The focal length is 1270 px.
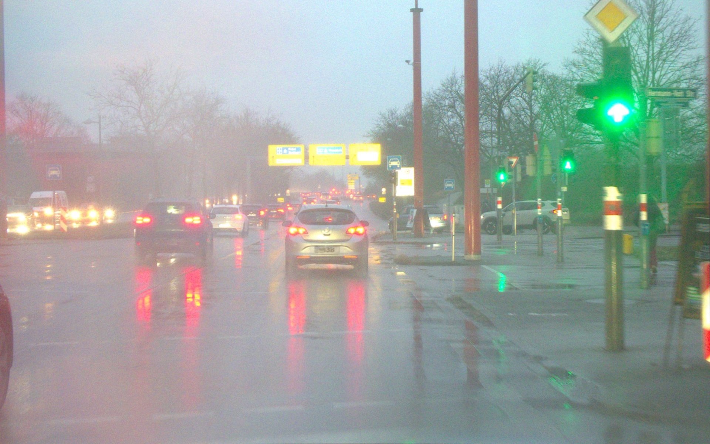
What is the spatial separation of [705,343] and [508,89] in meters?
4.48

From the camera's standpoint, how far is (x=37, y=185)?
45037 mm

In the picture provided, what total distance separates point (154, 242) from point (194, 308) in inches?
76.0

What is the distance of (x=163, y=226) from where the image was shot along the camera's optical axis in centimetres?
3185

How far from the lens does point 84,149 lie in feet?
168

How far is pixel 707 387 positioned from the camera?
938 cm

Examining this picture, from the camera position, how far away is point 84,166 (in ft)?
169

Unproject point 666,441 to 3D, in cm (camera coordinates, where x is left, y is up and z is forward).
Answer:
(-233, -165, 941)

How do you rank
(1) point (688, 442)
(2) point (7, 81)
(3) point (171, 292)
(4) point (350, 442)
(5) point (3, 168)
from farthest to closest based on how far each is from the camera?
1. (2) point (7, 81)
2. (5) point (3, 168)
3. (3) point (171, 292)
4. (1) point (688, 442)
5. (4) point (350, 442)

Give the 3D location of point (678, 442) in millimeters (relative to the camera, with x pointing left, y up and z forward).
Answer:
(-2417, -1656, 9399)

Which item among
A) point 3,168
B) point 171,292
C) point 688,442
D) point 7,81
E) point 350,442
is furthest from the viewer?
point 7,81

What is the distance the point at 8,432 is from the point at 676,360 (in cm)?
482

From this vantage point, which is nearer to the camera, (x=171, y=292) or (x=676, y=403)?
(x=676, y=403)

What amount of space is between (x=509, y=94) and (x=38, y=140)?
34.3 metres

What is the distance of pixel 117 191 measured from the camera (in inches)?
2032

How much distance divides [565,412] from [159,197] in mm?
23316

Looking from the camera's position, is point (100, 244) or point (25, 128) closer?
point (25, 128)

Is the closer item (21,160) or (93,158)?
(21,160)

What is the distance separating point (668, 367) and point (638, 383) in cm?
25

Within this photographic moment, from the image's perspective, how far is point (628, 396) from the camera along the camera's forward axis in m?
9.54

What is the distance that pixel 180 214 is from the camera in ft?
105

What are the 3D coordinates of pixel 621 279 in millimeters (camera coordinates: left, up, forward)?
(-2016, -462, 9500)

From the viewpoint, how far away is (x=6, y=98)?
44666 mm
